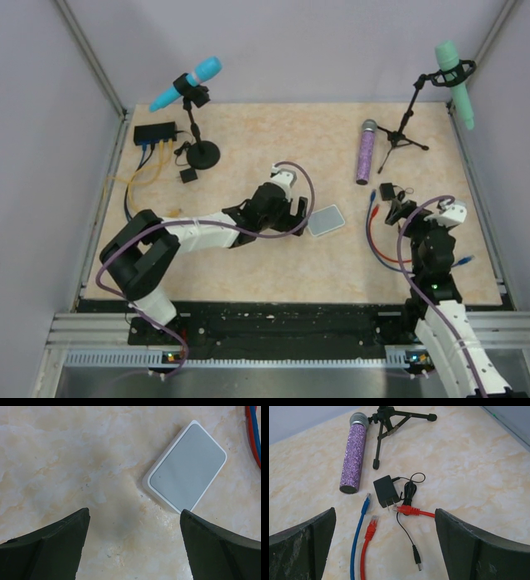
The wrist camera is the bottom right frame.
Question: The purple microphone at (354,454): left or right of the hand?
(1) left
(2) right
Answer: (1)

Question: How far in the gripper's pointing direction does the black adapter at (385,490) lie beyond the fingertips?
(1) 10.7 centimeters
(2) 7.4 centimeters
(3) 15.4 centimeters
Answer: (1)

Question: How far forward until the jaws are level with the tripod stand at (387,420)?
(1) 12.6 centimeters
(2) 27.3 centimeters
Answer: (2)

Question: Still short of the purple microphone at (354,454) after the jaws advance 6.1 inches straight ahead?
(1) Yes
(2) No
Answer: (1)

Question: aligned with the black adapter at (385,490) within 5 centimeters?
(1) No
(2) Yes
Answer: (1)

